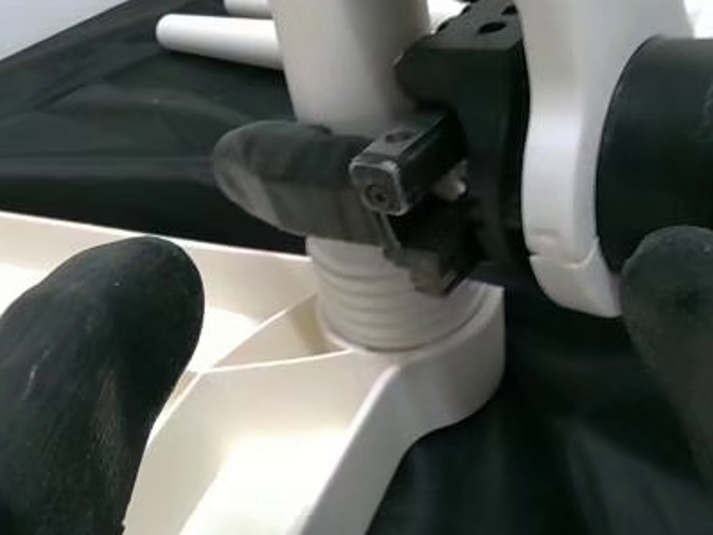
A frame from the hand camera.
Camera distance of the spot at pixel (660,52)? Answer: 12.4 centimetres
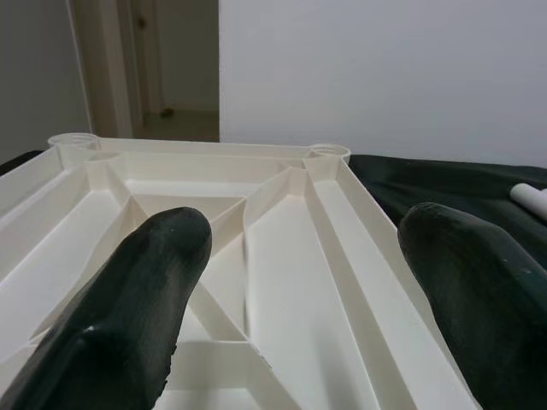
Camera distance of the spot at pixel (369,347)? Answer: 19.9 centimetres
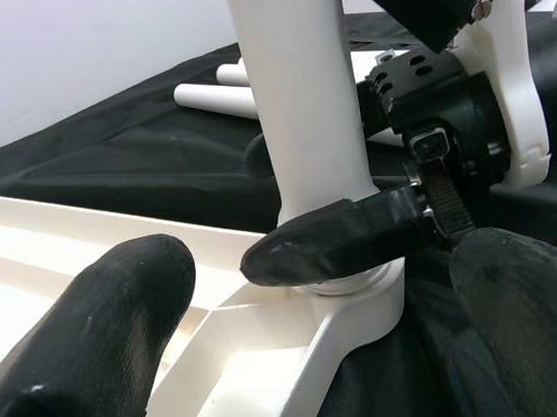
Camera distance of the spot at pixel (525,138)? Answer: 13.5 centimetres
